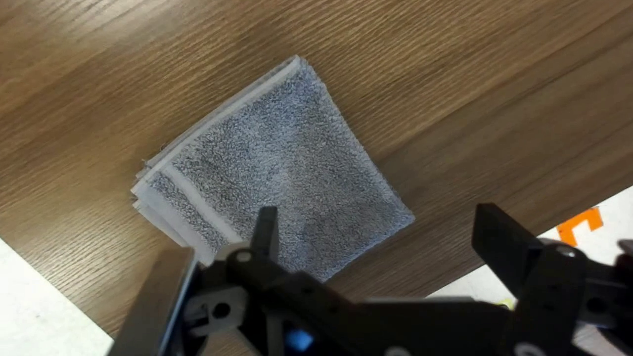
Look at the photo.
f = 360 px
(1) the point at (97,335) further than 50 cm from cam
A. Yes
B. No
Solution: B
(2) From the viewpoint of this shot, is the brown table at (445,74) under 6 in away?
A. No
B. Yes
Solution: A
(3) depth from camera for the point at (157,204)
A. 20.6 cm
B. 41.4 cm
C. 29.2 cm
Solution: C
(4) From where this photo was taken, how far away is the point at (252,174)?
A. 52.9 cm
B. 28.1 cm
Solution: B
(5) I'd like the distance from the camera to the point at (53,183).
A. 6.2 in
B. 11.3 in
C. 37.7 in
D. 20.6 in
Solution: B
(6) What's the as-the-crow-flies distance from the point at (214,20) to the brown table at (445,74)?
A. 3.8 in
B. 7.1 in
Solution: B
